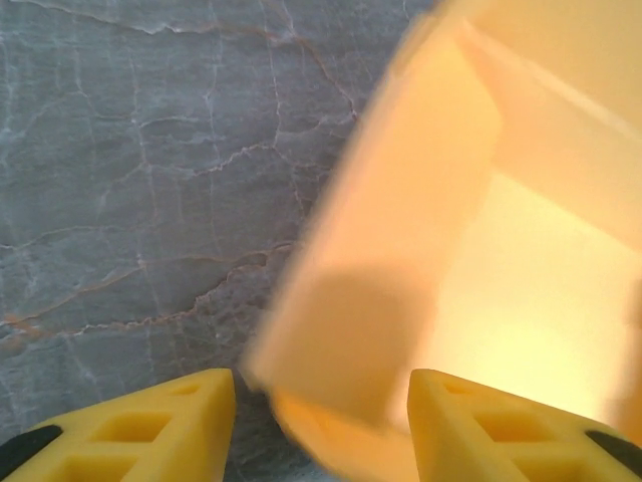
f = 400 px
Question: Depth estimate for the surface at (x=281, y=405), please.
Answer: I'd estimate 11.8 cm.

Question: Can you tell me which is farther away, the surface at (x=109, y=132) or the surface at (x=583, y=166)?
Answer: The surface at (x=583, y=166).

Question: Need the camera-distance difference: the surface at (x=151, y=291) minus the surface at (x=451, y=451).
Answer: by 4.9 cm

Question: Say the depth of the surface at (x=592, y=396).
Answer: 13.3 cm, roughly.

